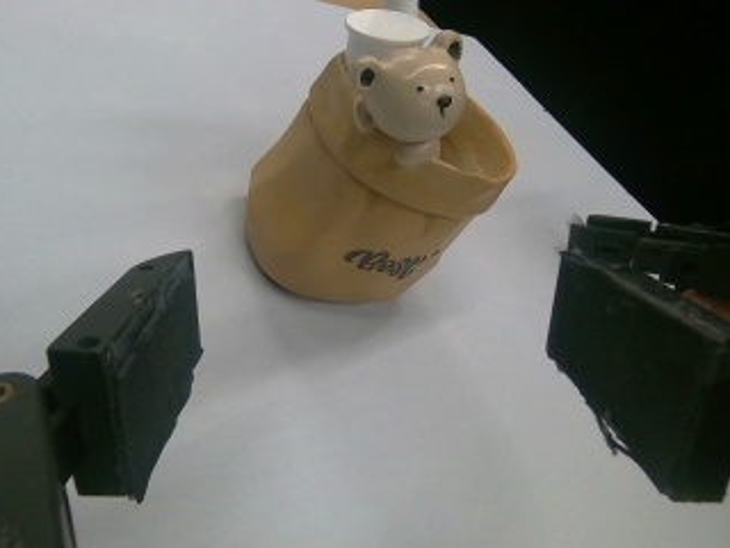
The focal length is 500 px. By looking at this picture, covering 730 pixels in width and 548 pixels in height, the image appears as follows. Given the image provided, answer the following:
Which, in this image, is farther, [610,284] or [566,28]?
[566,28]

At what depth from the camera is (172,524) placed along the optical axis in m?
0.124

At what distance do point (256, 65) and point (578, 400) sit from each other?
25.7 cm

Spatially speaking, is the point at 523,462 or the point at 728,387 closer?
the point at 728,387

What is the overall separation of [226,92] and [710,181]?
1.052m

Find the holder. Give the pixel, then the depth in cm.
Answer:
[377, 218], 16.5 cm

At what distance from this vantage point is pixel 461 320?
0.796ft

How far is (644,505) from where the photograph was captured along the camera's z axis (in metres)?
0.227

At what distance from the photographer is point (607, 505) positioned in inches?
8.48

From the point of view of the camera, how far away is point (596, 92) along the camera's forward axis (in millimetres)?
1104

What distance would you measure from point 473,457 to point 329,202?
0.112 metres

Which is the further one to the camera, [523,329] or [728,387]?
[523,329]

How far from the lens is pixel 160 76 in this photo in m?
0.237

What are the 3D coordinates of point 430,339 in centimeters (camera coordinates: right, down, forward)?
(2.8, 2.9, 22.2)

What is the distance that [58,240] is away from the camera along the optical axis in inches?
6.08

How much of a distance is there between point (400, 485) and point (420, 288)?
0.098 meters

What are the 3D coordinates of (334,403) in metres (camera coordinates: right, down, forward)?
(-0.011, 0.046, 0.174)

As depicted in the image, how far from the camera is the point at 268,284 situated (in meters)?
0.192
